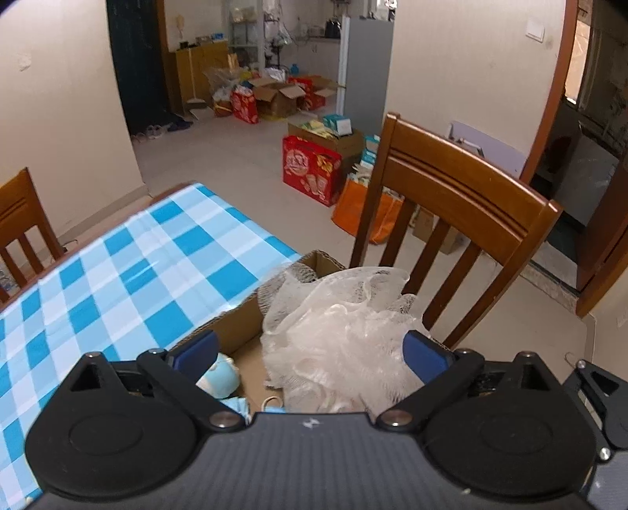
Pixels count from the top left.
Give me the range from the camera to the blue-and-white tablecloth at pixel (118,275). [m] Round it. 0.39
What's the range from the camera to the open cardboard box at pixel (236,326), in m? Round it. 0.28
What's the spatial distance between the open cardboard box at pixel (236,326) and the wooden chair at pixel (451,204), in m? Round it. 0.44
Please determine how far apart the blue-and-white tablecloth at pixel (118,275) and the spot at (220,117) are. [m] Round it. 3.06
Depth of the spot at (354,348) from the viewer, in m? Round it. 0.17
